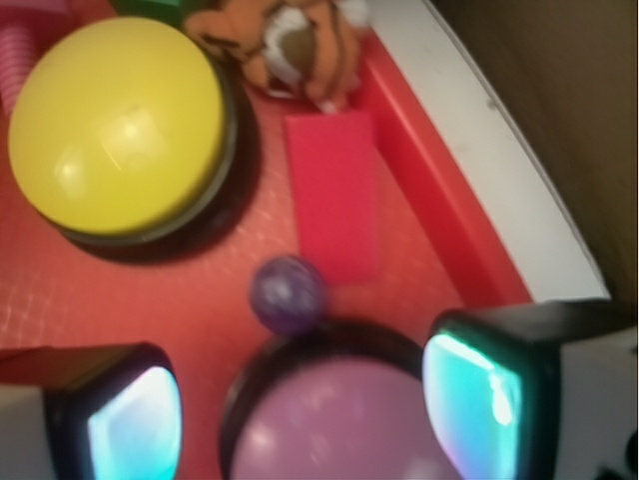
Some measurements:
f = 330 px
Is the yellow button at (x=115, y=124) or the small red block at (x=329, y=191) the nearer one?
The yellow button.

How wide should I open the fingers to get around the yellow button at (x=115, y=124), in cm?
7 centimeters.

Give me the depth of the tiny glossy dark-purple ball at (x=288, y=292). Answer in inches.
4 inches.

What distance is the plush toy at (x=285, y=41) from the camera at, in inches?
4 inches.

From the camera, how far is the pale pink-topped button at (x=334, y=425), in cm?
9 centimeters.

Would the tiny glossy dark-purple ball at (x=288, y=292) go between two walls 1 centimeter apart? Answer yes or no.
No.

